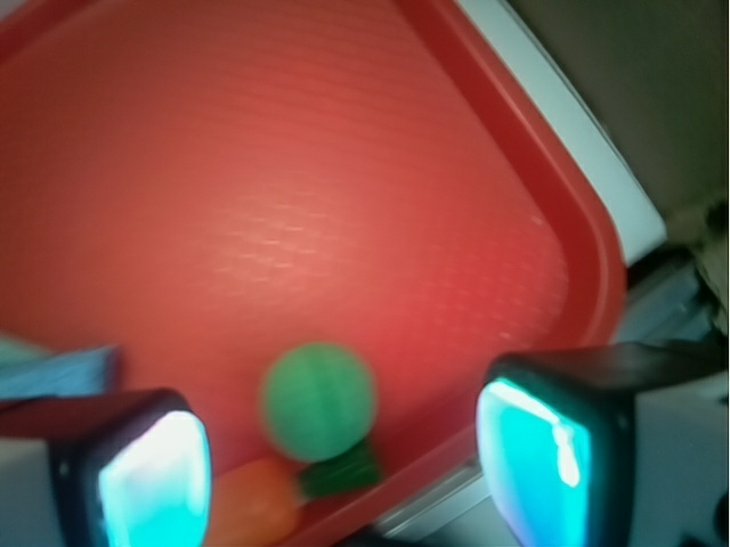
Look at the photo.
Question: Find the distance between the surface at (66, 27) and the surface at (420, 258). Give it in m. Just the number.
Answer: 0.231

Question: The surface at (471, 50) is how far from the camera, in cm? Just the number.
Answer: 17.1

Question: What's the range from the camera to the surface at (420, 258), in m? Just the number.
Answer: 0.177

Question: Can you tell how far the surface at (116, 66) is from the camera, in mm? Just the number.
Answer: 186

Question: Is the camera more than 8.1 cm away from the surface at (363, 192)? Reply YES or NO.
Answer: YES

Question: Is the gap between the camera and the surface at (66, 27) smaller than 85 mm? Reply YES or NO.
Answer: NO

